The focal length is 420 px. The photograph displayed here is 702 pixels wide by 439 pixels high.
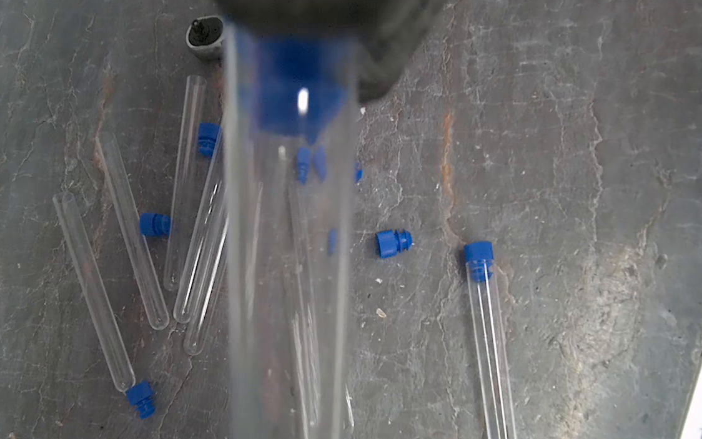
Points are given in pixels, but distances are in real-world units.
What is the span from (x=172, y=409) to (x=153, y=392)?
1.7 cm

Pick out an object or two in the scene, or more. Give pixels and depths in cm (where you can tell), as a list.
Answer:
- clear test tube (281, 305)
- capped tube (497, 409): 24.0 cm

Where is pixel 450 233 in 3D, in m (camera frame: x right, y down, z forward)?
(0.059, 0.010, 0.272)

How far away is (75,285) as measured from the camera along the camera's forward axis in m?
0.280

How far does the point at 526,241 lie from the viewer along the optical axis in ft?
0.878

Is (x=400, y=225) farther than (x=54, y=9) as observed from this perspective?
No

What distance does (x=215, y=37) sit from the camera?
31.3 centimetres

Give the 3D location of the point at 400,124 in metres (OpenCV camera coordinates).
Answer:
(0.030, -0.057, 0.296)

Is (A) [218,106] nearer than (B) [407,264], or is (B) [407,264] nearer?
(B) [407,264]

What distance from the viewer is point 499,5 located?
1.034 feet

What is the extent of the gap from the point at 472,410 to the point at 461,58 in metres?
0.210

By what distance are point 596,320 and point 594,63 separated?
149 millimetres

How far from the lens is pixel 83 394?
25.7cm

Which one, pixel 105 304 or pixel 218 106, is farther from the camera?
pixel 218 106

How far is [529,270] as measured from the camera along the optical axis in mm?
262

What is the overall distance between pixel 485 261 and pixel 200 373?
187 millimetres

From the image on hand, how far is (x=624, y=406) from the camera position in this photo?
23.8 cm

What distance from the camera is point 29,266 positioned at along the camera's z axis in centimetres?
28.8
